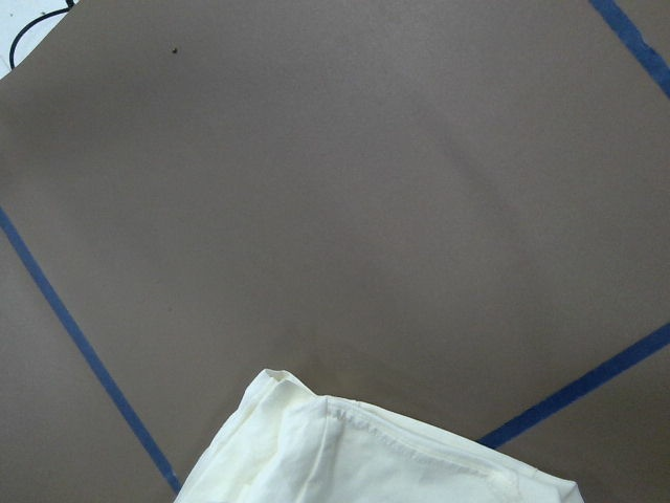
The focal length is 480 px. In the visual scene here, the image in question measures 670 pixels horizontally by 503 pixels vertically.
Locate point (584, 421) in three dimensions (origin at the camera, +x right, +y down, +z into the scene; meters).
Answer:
(0.142, 0.098, 0.277)

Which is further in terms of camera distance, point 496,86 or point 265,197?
point 265,197

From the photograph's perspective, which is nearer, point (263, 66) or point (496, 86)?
point (496, 86)

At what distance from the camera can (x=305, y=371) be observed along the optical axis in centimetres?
31.6

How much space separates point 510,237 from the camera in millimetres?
283

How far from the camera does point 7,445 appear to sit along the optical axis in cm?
37.5

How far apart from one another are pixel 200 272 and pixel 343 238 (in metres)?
0.104

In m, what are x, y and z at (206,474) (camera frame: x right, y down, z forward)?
(-0.088, 0.152, 0.327)

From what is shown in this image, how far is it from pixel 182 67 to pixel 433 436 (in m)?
0.289

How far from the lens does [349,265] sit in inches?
12.10

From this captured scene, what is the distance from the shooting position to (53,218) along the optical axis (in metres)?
0.357

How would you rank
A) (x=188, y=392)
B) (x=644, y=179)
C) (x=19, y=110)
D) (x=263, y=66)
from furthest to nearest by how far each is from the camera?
1. (x=19, y=110)
2. (x=188, y=392)
3. (x=263, y=66)
4. (x=644, y=179)

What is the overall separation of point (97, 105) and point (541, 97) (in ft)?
0.970

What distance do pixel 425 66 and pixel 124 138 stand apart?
21.2 cm

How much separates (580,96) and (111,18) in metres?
0.312

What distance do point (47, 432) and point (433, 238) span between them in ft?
1.057

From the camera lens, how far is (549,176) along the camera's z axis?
0.277 m

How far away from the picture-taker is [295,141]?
0.312 meters

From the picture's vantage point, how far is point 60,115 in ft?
1.155

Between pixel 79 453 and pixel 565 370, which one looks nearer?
pixel 565 370

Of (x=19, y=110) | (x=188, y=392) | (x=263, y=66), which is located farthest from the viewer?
(x=19, y=110)

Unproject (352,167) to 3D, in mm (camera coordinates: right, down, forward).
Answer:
(10, -52, 304)

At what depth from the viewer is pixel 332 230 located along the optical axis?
30.9cm
